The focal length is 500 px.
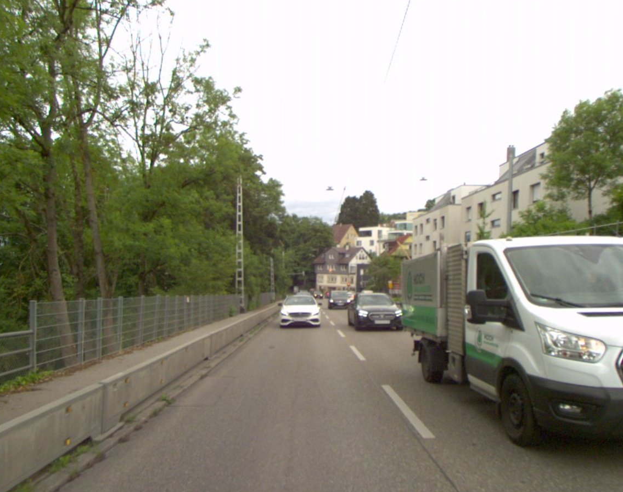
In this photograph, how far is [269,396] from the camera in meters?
7.83

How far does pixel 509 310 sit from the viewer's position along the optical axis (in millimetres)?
5961

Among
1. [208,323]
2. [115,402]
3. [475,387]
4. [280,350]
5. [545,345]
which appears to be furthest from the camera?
[208,323]

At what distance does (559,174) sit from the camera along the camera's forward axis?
27.9 m

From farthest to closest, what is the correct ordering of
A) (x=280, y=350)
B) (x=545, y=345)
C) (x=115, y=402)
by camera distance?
(x=280, y=350) → (x=115, y=402) → (x=545, y=345)

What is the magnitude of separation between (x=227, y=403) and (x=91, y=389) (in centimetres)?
237

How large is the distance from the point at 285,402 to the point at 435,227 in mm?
60695

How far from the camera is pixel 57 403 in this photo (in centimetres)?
696

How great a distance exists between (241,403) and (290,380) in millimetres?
1999

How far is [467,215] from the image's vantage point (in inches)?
2056

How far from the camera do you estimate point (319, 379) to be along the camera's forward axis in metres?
9.36

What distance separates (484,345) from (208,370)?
20.7 feet

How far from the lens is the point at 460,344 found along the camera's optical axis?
6.45 m

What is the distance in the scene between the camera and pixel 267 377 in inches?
381

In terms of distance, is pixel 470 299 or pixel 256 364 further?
pixel 256 364

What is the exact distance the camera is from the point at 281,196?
141 ft

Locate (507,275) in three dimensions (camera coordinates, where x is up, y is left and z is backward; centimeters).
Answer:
(-40, -251, -644)

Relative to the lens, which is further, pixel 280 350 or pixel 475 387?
pixel 280 350

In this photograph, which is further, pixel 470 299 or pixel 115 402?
pixel 470 299

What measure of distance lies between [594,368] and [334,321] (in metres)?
21.6

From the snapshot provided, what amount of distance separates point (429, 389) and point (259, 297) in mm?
35850

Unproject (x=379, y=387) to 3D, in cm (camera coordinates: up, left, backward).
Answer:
(-247, -117, -848)

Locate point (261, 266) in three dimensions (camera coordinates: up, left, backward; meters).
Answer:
(-1.75, 4.10, -40.32)
